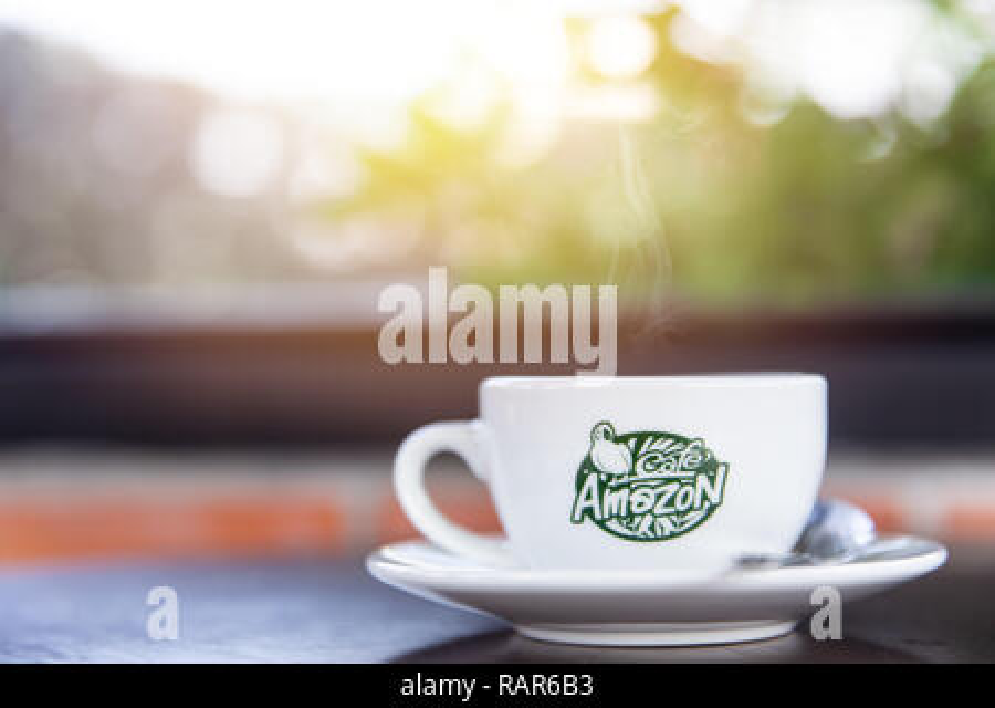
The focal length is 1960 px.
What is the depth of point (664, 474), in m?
0.514
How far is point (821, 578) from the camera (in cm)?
47.3
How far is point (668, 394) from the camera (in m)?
0.517
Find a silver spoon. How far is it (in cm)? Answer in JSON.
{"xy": [825, 538], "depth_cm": 55.9}
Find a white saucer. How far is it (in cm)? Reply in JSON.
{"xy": [651, 594], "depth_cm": 46.2}
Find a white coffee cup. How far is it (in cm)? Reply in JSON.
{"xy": [633, 467], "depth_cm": 51.5}
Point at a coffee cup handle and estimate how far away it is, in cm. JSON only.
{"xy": [421, 498], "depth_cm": 57.5}
